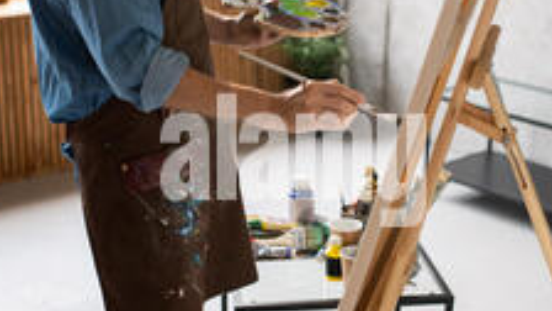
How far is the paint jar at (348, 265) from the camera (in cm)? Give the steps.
Edge pixels: (346, 246), (346, 282)
Real size ≈ 8.9 cm
Size in the image = 282 − 246 = 36 px
Focal length ≈ 1030 px
Distance from the camera = focal length × real size ÷ size in the image = 1030 × 8.9 ÷ 36 = 254.6 cm
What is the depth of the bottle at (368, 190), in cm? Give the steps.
Edge pixels: (374, 167), (361, 220)
Real size ≈ 15.6 cm
Size in the image = √((374 − 361)² + (220 − 167)²) = 55 px
Distance from the camera = focal length × real size ÷ size in the image = 1030 × 15.6 ÷ 55 = 292.1 cm
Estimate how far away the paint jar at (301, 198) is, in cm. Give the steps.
Edge pixels: (301, 178), (301, 224)
Real size ≈ 13.1 cm
Size in the image = 224 − 178 = 46 px
Distance from the camera = focal length × real size ÷ size in the image = 1030 × 13.1 ÷ 46 = 293.3 cm
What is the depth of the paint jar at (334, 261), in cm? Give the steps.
Edge pixels: (332, 235), (333, 281)
Real size ≈ 11.8 cm
Size in the image = √((333 − 332)² + (281 − 235)²) = 46 px
Distance from the camera = focal length × real size ÷ size in the image = 1030 × 11.8 ÷ 46 = 264.2 cm
